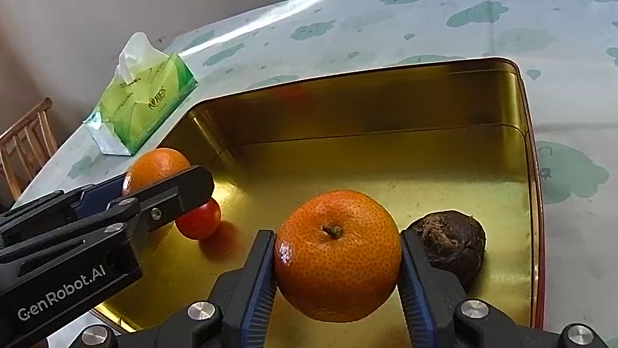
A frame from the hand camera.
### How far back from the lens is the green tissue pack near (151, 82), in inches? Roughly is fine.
15

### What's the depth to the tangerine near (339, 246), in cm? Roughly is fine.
10

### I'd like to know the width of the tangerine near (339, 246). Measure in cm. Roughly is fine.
4

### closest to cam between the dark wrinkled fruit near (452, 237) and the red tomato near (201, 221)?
dark wrinkled fruit

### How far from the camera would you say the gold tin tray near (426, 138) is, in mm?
225

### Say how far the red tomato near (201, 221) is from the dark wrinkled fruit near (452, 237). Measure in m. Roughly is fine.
0.15

